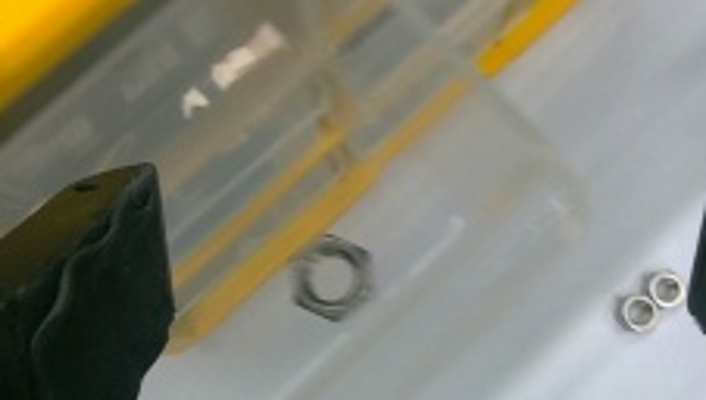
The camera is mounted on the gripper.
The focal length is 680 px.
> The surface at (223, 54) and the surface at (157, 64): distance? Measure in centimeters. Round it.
2 cm
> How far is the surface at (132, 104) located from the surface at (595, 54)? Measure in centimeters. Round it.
35 cm
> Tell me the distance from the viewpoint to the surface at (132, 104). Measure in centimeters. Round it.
15 cm
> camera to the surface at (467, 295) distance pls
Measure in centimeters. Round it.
40 cm
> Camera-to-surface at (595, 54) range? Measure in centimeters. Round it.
43 cm
